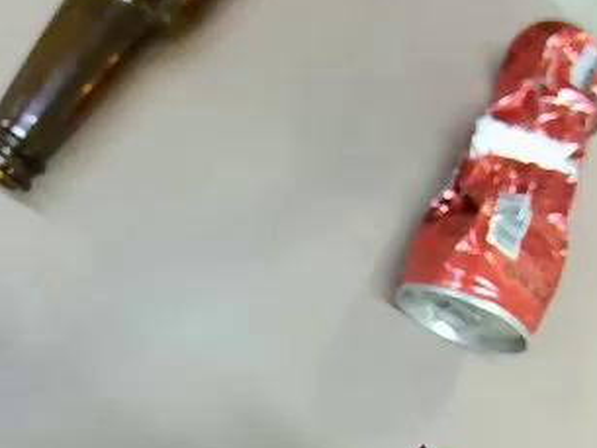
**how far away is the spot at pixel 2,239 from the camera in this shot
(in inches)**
9.5

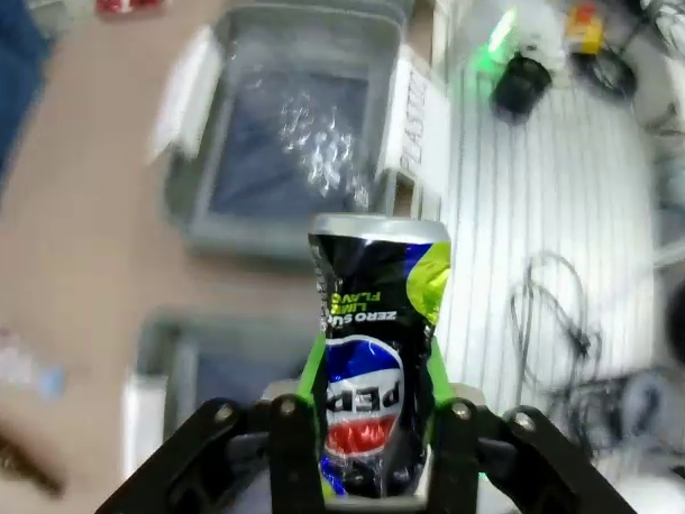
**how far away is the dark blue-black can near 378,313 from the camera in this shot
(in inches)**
4.9

